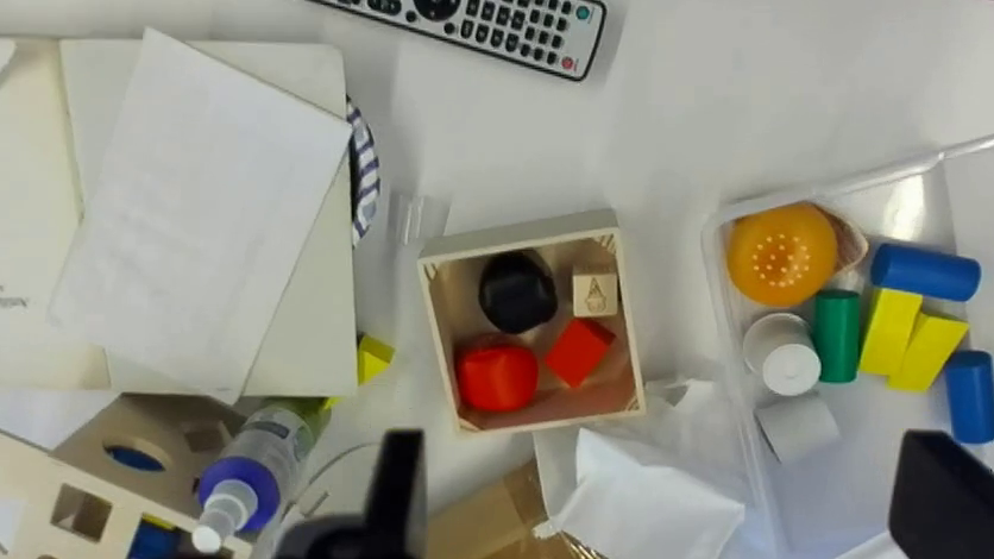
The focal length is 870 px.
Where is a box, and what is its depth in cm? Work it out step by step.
Position in the image: (577, 238)
Edge pixels: (434, 343), (629, 310)
Span in the image = √((629 − 434)² + (343 − 310)²) = 198 px
Real span ≈ 14.1 cm
Depth = focal length × real span ÷ span in the image = 870 × 14.1 ÷ 198 = 62.0 cm
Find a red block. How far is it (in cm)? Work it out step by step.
Position in the image: (583, 345)
Edge pixels: (560, 376), (599, 323)
Span in the image = √((599 − 560)² + (376 − 323)²) = 66 px
Real span ≈ 4.6 cm
Depth = focal length × real span ÷ span in the image = 870 × 4.6 ÷ 66 = 60.6 cm
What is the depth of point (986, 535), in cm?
12.9
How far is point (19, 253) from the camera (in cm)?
59.7
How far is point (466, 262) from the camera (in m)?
0.614
